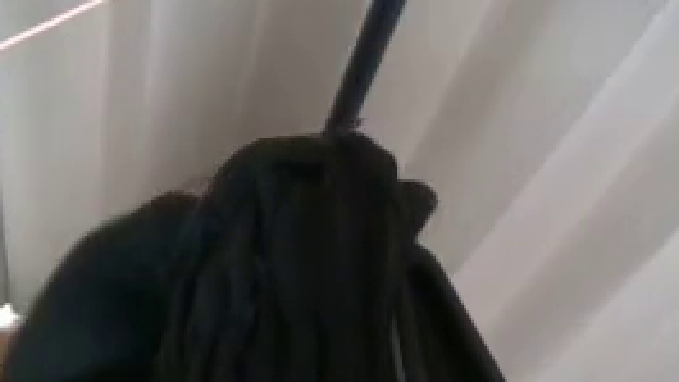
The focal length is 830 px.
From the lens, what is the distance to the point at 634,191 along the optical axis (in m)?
0.875

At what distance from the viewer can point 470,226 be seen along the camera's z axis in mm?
978

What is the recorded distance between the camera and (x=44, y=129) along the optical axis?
1.083m

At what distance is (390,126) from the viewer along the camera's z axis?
0.926m

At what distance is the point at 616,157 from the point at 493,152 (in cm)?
12.2

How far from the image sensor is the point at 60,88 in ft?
3.396

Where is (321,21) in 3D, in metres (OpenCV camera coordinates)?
(-0.020, -0.166, 0.860)

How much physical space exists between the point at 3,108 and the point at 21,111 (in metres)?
0.022

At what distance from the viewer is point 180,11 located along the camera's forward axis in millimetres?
895

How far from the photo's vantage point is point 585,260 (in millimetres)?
964

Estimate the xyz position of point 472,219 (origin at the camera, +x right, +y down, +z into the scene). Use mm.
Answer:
(150, 34, 966)

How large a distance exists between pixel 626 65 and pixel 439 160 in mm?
231

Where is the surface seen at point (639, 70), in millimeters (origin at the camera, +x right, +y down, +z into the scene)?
(264, -104, 773)

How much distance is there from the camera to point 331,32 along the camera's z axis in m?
0.857

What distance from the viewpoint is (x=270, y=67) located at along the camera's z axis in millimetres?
926

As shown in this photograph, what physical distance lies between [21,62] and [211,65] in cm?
24.2
